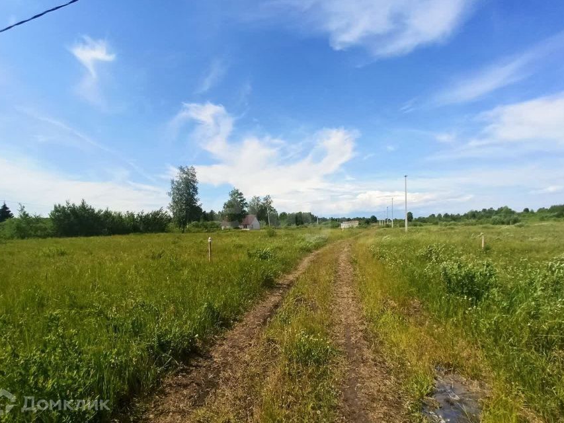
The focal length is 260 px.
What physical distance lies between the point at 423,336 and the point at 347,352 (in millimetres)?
1517

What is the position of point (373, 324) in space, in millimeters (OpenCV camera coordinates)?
(1993, 2503, 5628)

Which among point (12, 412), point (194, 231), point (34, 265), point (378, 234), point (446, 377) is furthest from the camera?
point (194, 231)

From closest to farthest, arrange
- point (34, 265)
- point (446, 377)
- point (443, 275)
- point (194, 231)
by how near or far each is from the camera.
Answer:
point (446, 377) < point (443, 275) < point (34, 265) < point (194, 231)

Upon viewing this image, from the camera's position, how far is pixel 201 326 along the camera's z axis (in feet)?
17.3

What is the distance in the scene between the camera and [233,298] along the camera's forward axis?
22.9 ft

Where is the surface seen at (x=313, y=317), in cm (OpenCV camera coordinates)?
(70, 245, 587)

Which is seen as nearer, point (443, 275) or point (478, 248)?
point (443, 275)

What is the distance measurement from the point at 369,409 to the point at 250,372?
68.2 inches

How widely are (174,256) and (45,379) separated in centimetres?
1031

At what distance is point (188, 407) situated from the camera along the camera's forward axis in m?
3.24

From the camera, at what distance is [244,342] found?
16.5 ft

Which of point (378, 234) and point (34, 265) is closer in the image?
point (34, 265)

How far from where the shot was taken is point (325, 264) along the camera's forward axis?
43.5 feet

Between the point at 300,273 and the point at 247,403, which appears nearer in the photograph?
the point at 247,403

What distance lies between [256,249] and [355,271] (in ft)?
19.8

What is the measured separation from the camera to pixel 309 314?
6.12m

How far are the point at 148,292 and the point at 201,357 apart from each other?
3.15 meters

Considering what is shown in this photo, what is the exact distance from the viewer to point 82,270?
30.6 feet

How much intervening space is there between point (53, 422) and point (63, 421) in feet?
0.35

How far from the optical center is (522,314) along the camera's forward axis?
4.35 m

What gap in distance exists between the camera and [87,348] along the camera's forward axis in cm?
368

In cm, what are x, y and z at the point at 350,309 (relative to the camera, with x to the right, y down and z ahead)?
(178, 257, 666)
